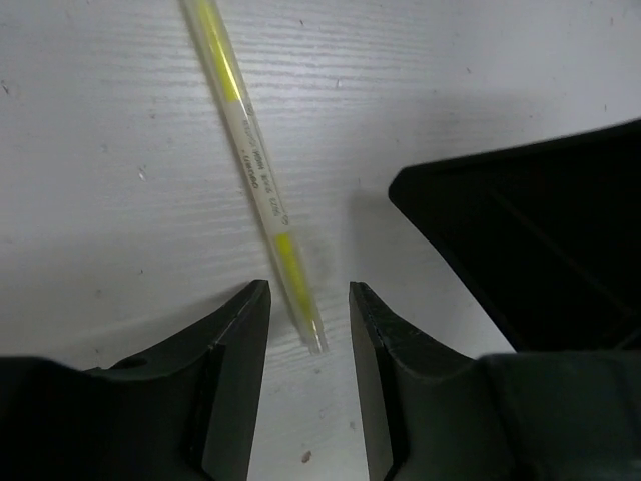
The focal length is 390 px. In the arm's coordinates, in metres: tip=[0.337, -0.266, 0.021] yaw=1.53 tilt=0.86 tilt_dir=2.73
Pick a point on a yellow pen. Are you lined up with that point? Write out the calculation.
Yellow pen: pixel (210, 34)
Where the gripper would land if it went straight down: (299, 284)
Gap right in the picture ≈ -0.033 m
Gap up in the picture ≈ 0.090 m
Picture right, in the arm's axes = (cos(yaw), sin(yaw)) = (cos(1.53), sin(1.53)) = (0.041, 0.999)
Picture up, in the arm's axes = (-sin(yaw), cos(yaw)) = (-0.999, 0.041)
Move = gap right × picture right + gap up × picture up = -0.033 × (0.041, 0.999) + 0.090 × (-0.999, 0.041) = (-0.091, -0.029) m
New position = tip + move = (0.337, -0.266) + (-0.091, -0.029) = (0.246, -0.295) m
Distance to move = √((-0.091)² + (-0.029)²) = 0.096 m
Lined up (within 0.02 m)? 0.096 ≥ 0.02, so no
